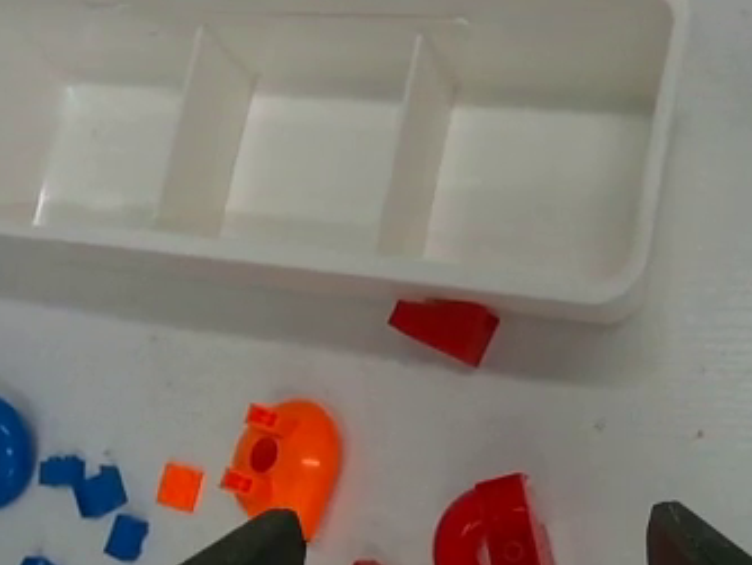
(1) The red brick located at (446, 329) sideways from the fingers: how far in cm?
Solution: 1.4 cm left
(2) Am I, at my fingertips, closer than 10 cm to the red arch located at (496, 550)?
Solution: no
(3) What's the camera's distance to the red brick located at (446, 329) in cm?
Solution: 30.5 cm
